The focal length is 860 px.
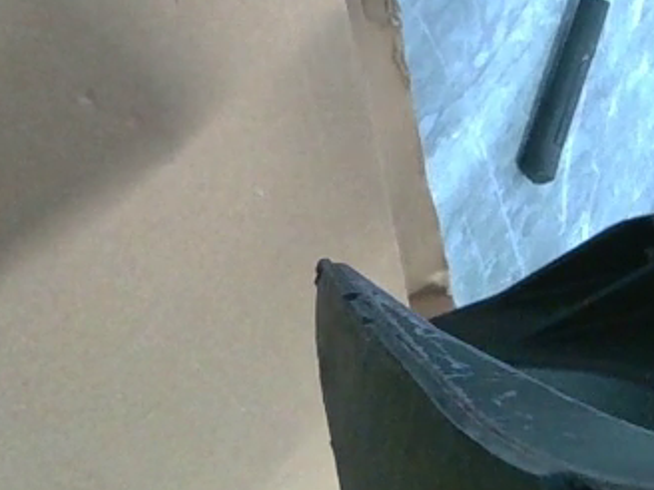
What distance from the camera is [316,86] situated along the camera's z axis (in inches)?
7.60

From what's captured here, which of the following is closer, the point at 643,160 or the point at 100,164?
the point at 100,164

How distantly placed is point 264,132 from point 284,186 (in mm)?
15

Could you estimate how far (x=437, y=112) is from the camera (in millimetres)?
339

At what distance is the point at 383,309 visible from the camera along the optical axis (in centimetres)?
12.0

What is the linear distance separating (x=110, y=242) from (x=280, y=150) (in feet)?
0.153

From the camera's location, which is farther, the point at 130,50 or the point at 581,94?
the point at 581,94

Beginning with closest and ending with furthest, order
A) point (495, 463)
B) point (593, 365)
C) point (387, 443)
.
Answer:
point (495, 463), point (387, 443), point (593, 365)

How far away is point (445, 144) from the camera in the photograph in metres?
0.349

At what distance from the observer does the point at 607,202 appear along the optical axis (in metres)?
0.461

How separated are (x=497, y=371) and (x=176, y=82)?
0.090 metres

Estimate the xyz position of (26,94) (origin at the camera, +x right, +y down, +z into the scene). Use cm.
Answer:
(-5.1, -2.6, 14.1)

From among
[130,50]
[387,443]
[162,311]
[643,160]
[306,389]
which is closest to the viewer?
[387,443]

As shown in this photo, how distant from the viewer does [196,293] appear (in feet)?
0.600

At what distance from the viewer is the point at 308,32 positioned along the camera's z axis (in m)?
0.187

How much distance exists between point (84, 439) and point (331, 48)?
0.326ft

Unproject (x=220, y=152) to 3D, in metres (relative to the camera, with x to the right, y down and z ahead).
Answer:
(-0.022, -0.019, 0.177)

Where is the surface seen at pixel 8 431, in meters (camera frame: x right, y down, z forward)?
(-0.060, 0.035, 0.157)

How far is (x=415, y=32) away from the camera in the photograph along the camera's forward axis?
1.037 feet

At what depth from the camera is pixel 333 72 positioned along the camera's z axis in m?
0.196

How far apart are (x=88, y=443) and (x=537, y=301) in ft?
0.495

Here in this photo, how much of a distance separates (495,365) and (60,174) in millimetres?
86

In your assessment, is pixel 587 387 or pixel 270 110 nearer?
pixel 270 110
